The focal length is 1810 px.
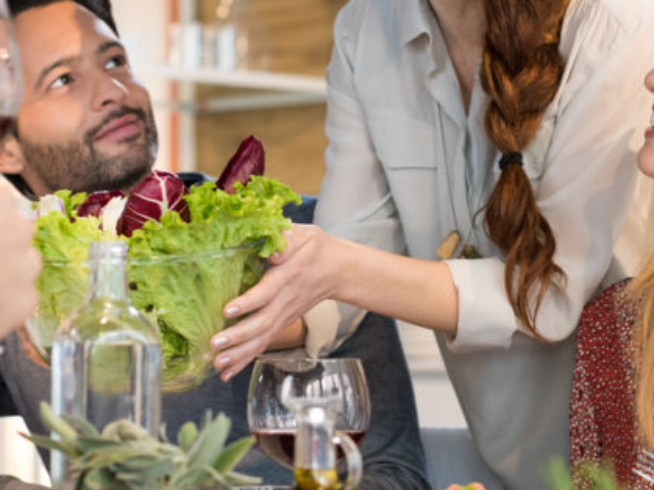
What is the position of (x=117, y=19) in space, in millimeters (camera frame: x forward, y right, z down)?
(5096, -592, -639)

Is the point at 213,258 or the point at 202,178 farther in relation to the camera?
the point at 202,178

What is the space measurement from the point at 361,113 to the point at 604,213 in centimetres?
42

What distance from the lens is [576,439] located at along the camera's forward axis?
220 cm

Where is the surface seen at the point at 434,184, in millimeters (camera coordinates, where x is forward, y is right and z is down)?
(2455, 146, -82)

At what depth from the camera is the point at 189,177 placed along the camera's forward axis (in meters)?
2.27

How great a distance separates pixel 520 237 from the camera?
7.40ft

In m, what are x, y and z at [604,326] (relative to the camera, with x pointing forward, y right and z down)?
(2.21, 0.34, 0.10)

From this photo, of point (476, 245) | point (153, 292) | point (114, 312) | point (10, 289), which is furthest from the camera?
point (476, 245)

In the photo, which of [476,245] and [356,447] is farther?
[476,245]

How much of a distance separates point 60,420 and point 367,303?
803mm

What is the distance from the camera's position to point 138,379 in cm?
141

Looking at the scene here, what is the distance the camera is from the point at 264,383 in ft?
5.09

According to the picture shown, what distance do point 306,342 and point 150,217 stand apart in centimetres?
58

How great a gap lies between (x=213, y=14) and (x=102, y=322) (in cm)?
399

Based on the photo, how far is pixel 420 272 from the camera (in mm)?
2171

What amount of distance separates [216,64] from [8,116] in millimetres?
3995

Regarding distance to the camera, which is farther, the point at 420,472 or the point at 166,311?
the point at 420,472

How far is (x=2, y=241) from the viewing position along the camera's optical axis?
1.14 metres

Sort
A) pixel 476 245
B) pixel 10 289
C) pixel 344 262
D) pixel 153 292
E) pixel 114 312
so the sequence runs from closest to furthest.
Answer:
pixel 10 289
pixel 114 312
pixel 153 292
pixel 344 262
pixel 476 245

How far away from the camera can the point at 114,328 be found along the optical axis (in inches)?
54.7

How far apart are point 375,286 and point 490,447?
0.41 meters

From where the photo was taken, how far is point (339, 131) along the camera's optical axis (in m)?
2.54
